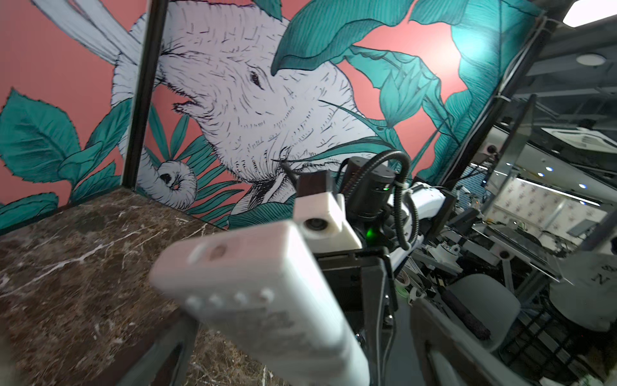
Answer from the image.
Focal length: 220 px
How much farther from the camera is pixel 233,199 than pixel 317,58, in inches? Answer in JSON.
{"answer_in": 5.9}
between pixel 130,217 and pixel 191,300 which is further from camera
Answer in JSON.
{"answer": "pixel 130,217"}
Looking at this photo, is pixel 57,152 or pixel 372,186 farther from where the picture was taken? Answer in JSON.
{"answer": "pixel 57,152"}
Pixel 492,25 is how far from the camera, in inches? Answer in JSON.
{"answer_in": 23.5}
